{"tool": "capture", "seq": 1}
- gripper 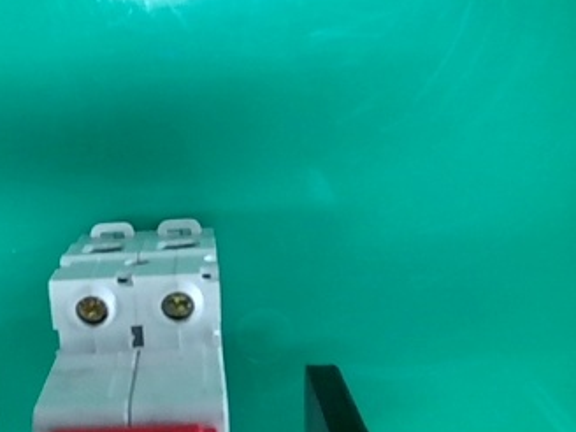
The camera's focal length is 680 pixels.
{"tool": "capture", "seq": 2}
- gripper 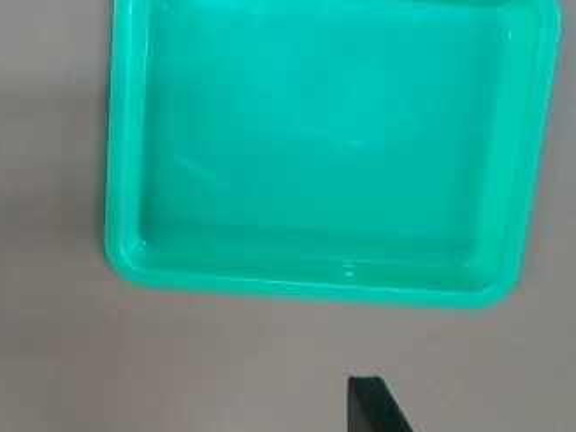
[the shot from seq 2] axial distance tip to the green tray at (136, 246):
39.1 cm.
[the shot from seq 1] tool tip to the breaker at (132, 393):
3.6 cm.
